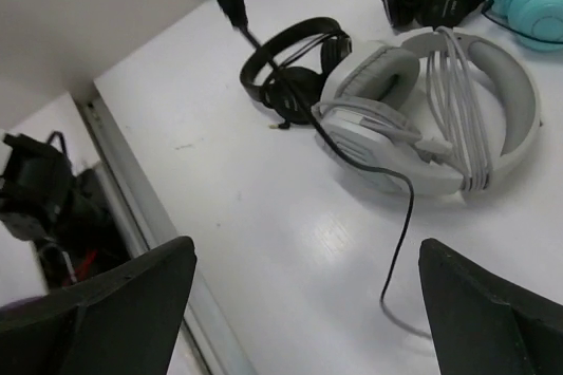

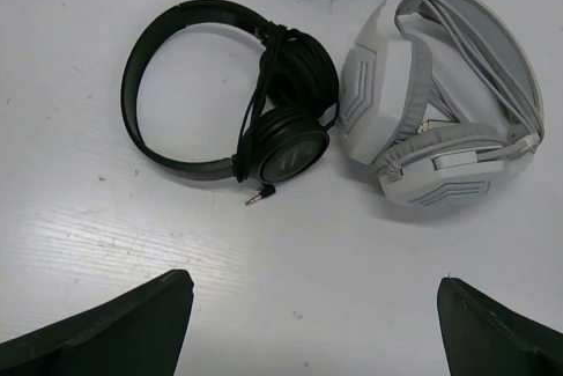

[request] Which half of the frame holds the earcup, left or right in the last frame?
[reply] right
